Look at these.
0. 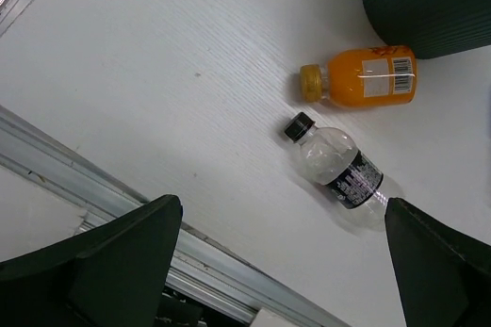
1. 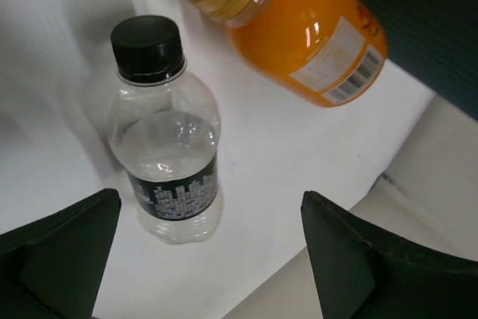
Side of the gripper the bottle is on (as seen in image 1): left
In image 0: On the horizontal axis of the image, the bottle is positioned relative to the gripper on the right.
